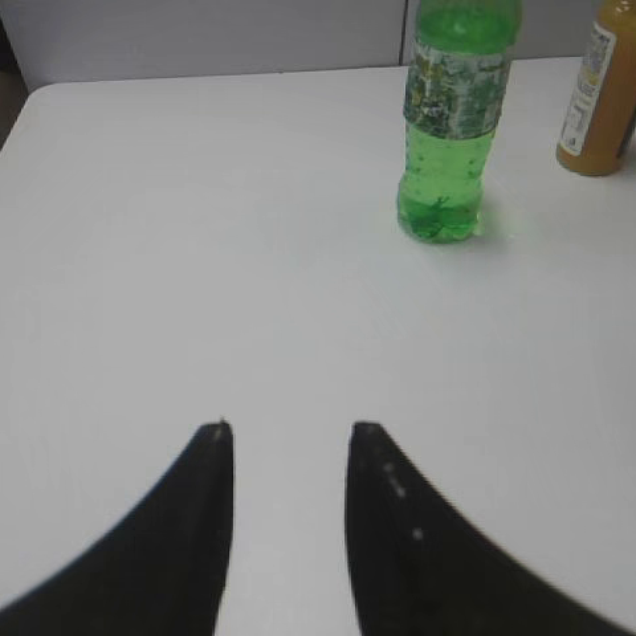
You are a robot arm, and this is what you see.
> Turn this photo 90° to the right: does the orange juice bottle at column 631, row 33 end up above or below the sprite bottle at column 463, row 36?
Below.
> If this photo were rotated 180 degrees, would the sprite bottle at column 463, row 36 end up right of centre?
No.
